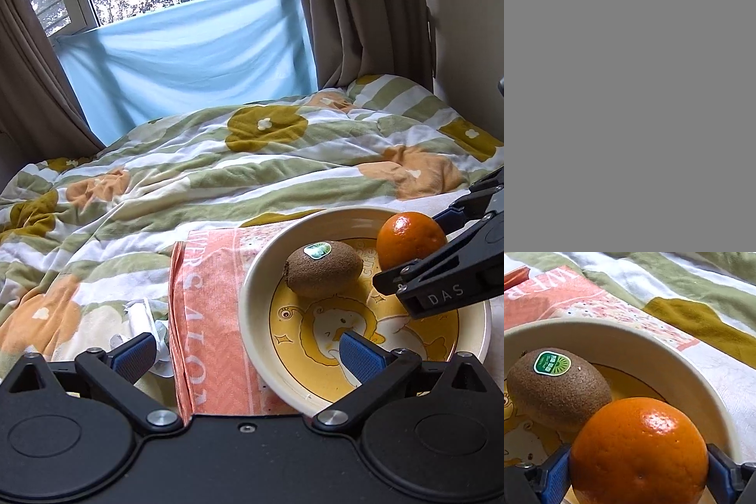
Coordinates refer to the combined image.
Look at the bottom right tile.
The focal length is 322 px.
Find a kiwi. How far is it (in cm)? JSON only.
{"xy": [558, 393], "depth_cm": 17.1}
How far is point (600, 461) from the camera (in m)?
0.11
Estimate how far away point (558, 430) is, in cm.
18.2
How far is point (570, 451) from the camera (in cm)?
12.6
